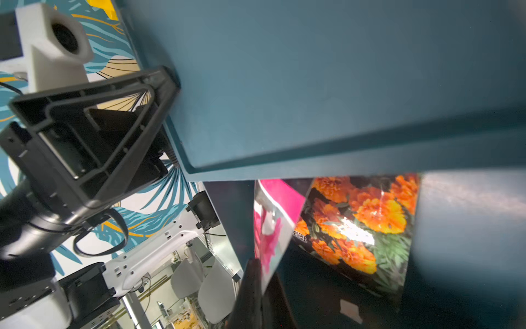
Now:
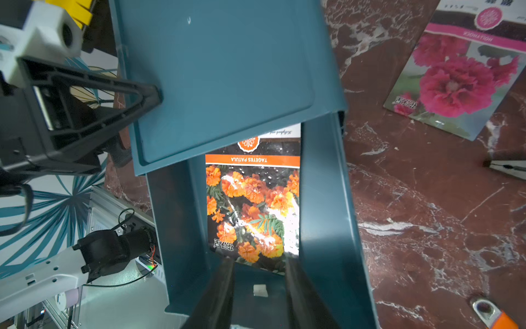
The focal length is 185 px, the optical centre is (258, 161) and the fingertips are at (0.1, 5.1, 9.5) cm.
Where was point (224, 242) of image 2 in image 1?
[295, 231]
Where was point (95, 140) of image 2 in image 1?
[128, 166]
